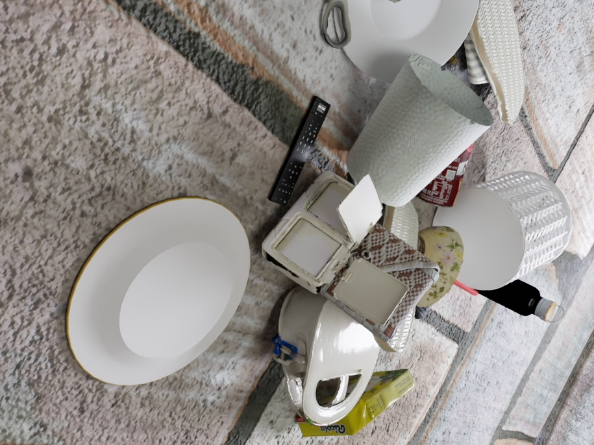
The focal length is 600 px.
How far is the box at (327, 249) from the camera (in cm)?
71.7
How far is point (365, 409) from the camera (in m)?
0.97
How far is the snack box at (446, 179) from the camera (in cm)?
96.4
